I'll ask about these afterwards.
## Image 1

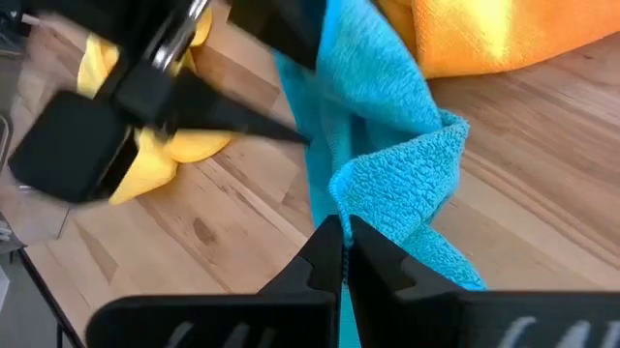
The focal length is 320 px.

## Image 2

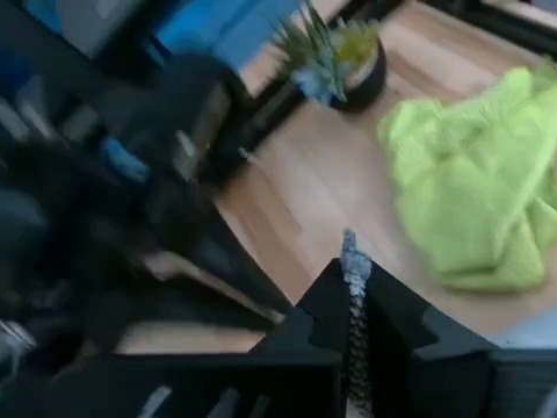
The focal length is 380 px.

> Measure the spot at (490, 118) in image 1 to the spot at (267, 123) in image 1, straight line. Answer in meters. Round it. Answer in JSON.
{"result_m": 0.13}
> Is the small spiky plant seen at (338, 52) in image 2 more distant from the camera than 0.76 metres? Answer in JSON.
{"result": false}
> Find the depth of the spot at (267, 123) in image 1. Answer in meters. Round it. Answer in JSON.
{"result_m": 0.18}
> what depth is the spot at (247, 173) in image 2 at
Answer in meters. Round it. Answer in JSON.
{"result_m": 0.56}
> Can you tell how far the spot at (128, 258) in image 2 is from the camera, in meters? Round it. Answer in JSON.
{"result_m": 0.19}
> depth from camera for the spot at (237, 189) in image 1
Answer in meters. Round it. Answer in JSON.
{"result_m": 0.28}
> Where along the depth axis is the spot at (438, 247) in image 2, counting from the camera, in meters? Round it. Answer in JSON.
{"result_m": 0.33}
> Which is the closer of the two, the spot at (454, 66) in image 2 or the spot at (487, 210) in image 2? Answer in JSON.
{"result": "spot at (487, 210) in image 2"}
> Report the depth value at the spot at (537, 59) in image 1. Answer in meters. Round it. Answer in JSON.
{"result_m": 0.17}
